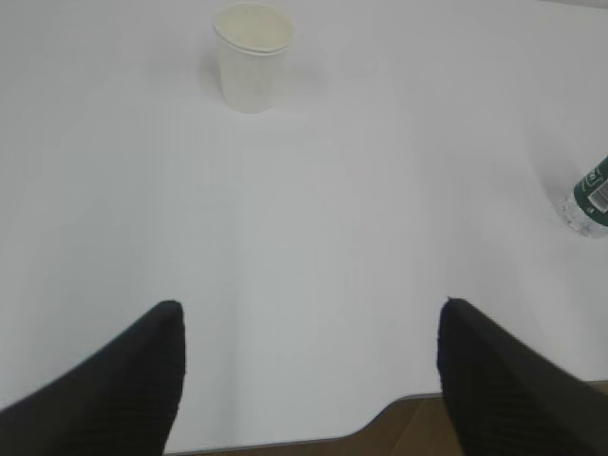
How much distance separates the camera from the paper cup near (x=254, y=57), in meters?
I'd say 0.429 m.
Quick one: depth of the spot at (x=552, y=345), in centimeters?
Somewhere near 41.0 cm.
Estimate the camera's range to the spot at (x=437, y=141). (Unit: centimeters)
It's about 52.8 cm away.
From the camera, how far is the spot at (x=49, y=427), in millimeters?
It's about 67 mm away.
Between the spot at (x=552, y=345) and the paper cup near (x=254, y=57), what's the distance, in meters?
I get 0.367 m.
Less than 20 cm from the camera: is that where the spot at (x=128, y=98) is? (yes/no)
no
